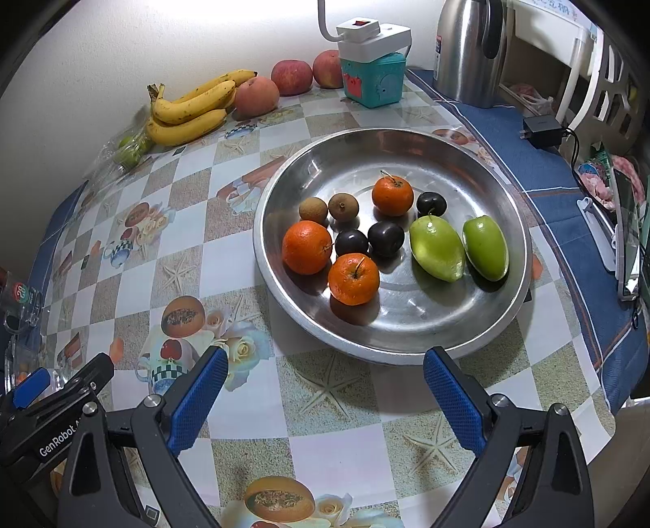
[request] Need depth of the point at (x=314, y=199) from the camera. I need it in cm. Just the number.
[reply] 20.7
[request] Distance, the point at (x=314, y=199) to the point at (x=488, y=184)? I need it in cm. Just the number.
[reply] 17.0
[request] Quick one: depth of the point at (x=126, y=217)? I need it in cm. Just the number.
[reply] 28.0
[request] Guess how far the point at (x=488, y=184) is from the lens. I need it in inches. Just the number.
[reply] 7.5
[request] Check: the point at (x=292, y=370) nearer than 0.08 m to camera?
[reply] no
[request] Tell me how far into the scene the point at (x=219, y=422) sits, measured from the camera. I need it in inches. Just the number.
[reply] 6.3
